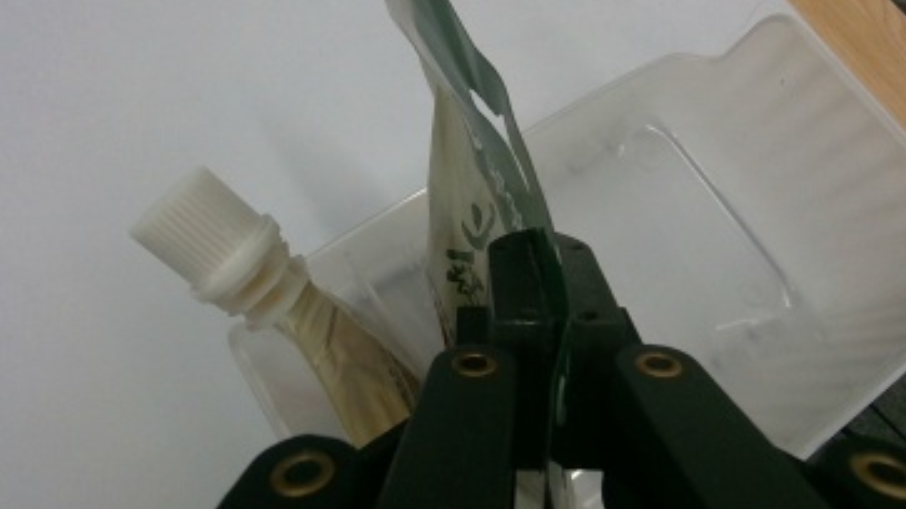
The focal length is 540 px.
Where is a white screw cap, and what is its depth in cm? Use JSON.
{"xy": [218, 243], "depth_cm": 8.4}
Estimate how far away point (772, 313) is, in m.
0.266
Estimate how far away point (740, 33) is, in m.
0.319
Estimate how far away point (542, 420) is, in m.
0.082
